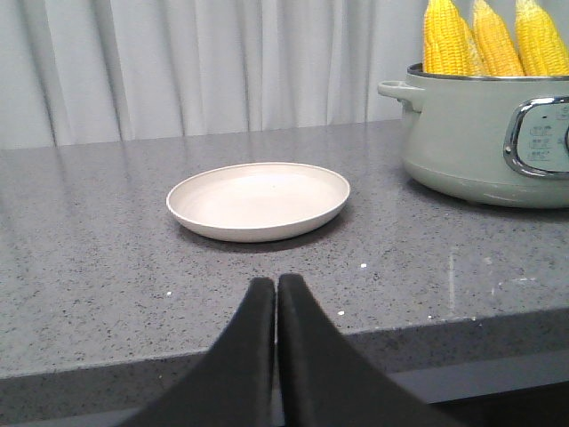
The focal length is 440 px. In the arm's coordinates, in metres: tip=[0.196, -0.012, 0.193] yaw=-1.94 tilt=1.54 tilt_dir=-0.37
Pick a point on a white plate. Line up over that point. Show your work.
White plate: at (252, 202)
Spot straight below the gripper: (275, 307)
Gap right in the image ≈ -0.028 m
Gap up in the image ≈ 0.363 m
Image right, in the arm's axes = (cos(yaw), sin(yaw)) = (cos(-1.94), sin(-1.94)) = (-0.361, -0.933)
Image up, in the arm's axes = (-sin(yaw), cos(yaw)) = (0.933, -0.361)
Move = gap right * image right + gap up * image up = -0.028 * (-0.361, -0.933) + 0.363 * (0.933, -0.361) = (0.349, -0.105) m
Target = tip + move = (0.196, -0.012) + (0.349, -0.105) = (0.545, -0.117) m
Length of the move = sqrt(0.349^2 + (-0.105)^2) = 0.364 m
Lined up already (within 0.02 m)? 0.364 >= 0.02, so no
